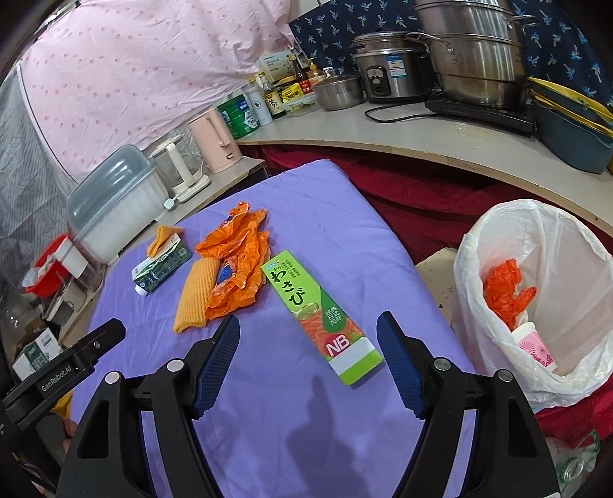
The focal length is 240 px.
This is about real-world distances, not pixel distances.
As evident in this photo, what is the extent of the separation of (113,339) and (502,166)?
51.2 centimetres

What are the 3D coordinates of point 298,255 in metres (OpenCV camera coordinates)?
(-0.013, -0.002, 0.317)

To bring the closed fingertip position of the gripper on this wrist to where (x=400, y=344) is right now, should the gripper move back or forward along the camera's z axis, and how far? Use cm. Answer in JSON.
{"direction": "back", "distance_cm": 4.3}

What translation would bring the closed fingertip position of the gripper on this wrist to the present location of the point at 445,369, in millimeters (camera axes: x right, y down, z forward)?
(48, 3, -62)

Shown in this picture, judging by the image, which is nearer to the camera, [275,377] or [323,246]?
[275,377]

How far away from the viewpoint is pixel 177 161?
653 mm

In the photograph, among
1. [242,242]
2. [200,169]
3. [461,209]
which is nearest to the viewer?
[242,242]

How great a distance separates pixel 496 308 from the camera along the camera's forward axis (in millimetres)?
248

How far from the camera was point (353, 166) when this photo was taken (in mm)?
595

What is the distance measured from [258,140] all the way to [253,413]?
2.692 ft

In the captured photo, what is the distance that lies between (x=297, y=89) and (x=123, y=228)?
3.032 feet

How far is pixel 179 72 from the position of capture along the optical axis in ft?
2.156

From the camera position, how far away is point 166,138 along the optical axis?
2.554 ft

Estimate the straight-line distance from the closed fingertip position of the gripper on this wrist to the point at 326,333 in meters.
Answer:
0.077

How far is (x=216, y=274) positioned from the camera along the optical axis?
336 millimetres

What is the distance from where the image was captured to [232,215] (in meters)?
0.390

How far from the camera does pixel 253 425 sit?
176 mm

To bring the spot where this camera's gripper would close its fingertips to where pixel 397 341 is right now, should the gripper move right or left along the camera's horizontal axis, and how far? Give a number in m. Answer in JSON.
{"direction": "right", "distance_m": 0.035}

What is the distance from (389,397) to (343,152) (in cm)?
59.1

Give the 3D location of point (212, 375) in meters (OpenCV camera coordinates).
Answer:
(-0.037, 0.045, 0.078)

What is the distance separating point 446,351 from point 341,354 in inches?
3.86

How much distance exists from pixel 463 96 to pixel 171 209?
95.3cm

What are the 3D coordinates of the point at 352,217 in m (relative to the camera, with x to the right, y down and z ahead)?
(0.064, -0.059, 0.341)

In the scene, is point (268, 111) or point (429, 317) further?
point (268, 111)

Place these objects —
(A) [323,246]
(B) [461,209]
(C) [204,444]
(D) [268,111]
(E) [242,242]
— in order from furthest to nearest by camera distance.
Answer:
(D) [268,111] > (B) [461,209] > (E) [242,242] > (A) [323,246] > (C) [204,444]

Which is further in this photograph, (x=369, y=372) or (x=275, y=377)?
(x=275, y=377)

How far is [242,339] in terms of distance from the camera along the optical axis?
25.0 centimetres
